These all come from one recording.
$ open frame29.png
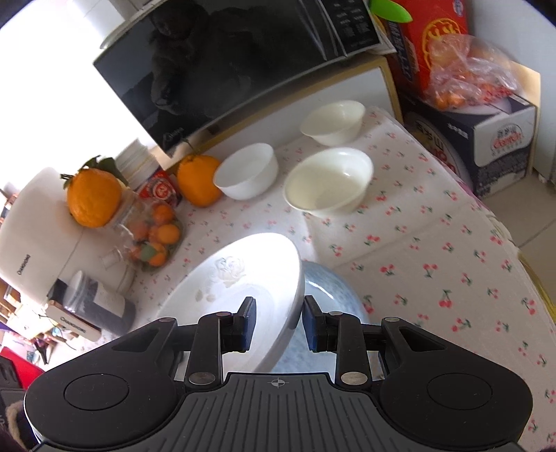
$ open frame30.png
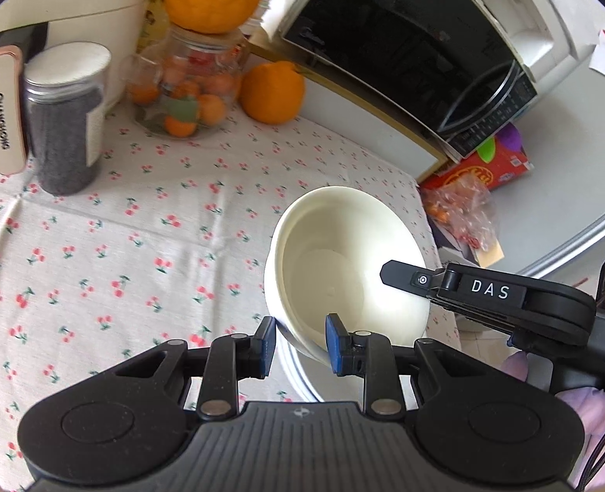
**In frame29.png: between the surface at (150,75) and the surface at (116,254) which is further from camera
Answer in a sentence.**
In terms of distance to the camera, between the surface at (150,75) and the surface at (116,254) the larger belongs to the surface at (116,254).

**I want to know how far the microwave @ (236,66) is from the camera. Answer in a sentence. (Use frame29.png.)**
The microwave @ (236,66) lies at roughly 0.356 m from the camera.

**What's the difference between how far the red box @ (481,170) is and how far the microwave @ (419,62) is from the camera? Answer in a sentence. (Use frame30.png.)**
The extra depth of the red box @ (481,170) over the microwave @ (419,62) is 0.338 m.

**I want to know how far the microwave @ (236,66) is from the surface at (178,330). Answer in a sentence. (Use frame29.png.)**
The surface at (178,330) lies at a distance from the microwave @ (236,66) of about 0.419 m.

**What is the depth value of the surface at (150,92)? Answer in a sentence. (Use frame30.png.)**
The camera is separated from the surface at (150,92) by 0.252 m.

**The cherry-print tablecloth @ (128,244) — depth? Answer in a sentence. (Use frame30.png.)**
Along the camera's viewing axis, the cherry-print tablecloth @ (128,244) is 0.214 m out.

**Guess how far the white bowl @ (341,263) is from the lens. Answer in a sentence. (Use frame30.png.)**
Looking through the camera, the white bowl @ (341,263) is about 0.201 m away.

